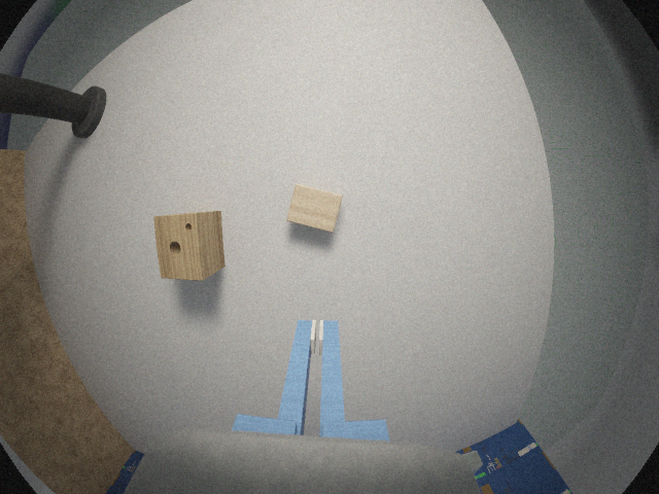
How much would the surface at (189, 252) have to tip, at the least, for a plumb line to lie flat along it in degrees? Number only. 90
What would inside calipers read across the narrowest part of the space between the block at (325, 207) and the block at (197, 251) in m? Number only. 0.08
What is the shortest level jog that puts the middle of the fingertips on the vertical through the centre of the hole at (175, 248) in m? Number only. 0.14
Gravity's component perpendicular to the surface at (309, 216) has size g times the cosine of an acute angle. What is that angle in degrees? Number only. 0
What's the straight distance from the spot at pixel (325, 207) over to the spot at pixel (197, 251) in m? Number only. 0.13
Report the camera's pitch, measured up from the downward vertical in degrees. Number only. 10
